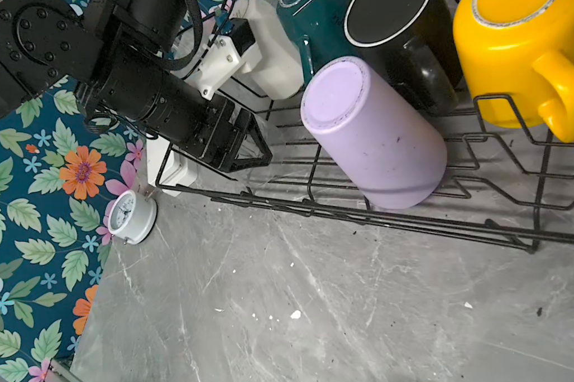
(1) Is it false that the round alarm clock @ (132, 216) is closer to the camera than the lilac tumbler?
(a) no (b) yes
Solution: (b) yes
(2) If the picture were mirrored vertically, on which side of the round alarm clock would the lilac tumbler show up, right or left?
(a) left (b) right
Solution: (b) right
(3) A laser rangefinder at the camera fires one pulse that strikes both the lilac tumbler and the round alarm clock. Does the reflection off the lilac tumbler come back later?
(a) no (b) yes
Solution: (a) no
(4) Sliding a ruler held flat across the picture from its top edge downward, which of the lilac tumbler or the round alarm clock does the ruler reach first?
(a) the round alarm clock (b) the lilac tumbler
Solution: (b) the lilac tumbler
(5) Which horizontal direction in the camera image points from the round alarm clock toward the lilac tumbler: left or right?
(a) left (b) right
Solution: (b) right
